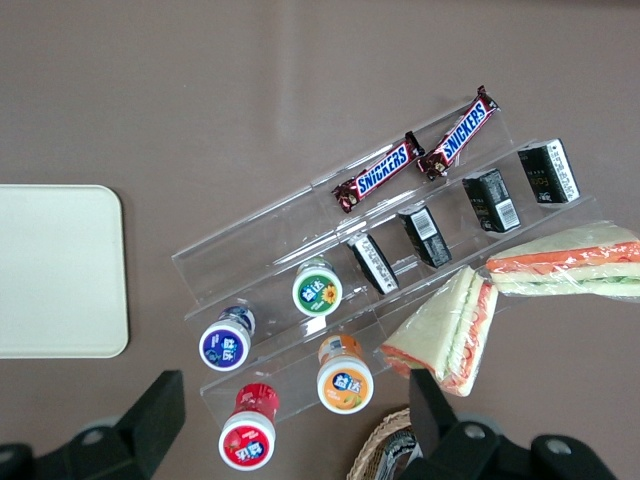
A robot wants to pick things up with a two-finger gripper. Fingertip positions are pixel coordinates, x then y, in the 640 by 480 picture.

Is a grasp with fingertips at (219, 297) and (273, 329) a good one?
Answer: No

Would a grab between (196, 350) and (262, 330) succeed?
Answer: Yes

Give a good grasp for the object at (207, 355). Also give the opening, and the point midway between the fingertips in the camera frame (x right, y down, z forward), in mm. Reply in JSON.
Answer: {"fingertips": [[202, 322], [256, 356]], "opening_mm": 78, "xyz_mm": [-116, 121, 470]}

